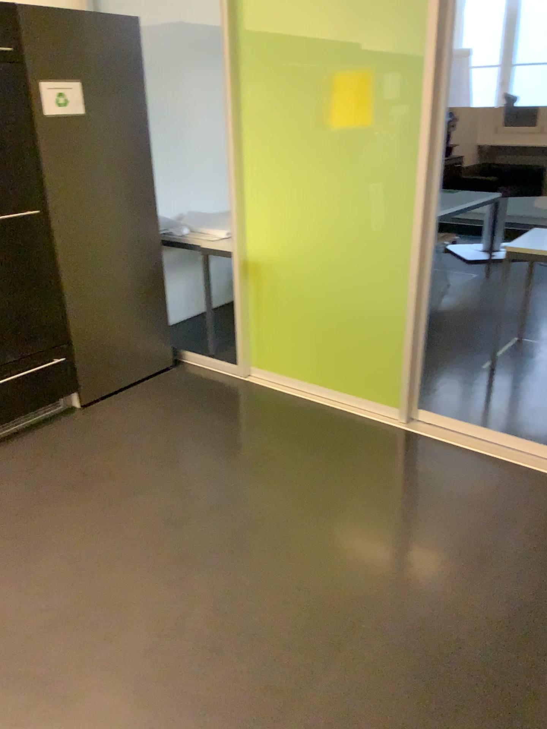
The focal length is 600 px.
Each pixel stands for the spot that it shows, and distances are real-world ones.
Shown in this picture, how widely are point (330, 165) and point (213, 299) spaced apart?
129 cm

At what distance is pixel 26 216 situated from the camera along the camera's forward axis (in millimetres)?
2742

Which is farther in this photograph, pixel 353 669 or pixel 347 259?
pixel 347 259

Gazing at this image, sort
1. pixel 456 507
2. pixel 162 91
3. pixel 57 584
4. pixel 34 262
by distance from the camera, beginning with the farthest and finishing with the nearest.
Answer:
pixel 162 91
pixel 34 262
pixel 456 507
pixel 57 584

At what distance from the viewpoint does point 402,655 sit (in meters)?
1.73

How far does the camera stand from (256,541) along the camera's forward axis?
2.21 meters

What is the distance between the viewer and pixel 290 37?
271 cm

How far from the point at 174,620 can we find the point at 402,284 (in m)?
1.69

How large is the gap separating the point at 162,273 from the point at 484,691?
2.78 metres

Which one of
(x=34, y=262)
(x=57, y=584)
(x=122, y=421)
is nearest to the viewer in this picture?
(x=57, y=584)

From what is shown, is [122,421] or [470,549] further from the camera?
[122,421]

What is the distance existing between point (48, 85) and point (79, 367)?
136cm

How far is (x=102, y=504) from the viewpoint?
7.97 ft

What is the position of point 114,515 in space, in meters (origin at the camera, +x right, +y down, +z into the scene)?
(-0.62, 0.62, 2.36)

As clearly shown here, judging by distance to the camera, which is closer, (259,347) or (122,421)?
(122,421)

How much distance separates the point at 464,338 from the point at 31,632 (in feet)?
10.2

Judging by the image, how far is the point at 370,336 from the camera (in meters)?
2.97

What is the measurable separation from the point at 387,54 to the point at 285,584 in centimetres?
209

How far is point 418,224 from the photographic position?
263 centimetres

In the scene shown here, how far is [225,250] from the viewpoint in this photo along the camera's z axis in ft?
11.5

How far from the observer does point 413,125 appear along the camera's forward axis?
8.20ft

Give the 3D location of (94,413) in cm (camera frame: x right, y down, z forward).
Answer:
(-94, 30, 318)

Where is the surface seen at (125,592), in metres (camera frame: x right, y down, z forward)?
(-0.48, 0.77, 1.98)
